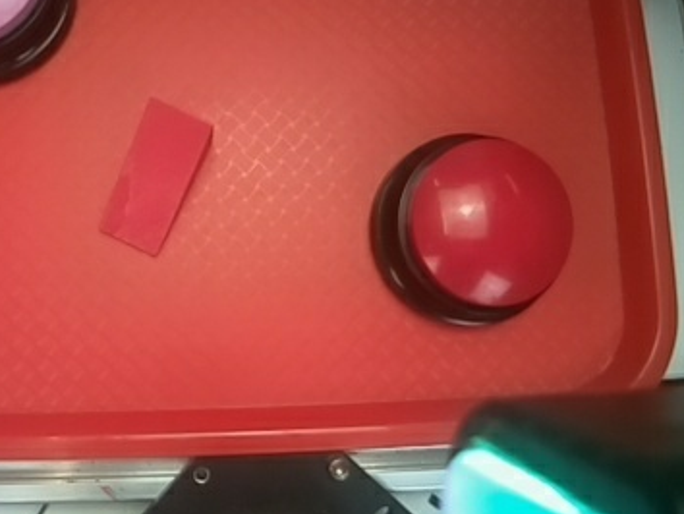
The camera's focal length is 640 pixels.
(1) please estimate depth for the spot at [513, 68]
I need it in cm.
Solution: 32.4 centimetres
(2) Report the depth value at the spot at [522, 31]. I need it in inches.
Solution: 12.9 inches
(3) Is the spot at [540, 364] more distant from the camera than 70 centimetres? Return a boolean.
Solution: false
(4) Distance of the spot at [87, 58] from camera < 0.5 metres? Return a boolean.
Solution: true
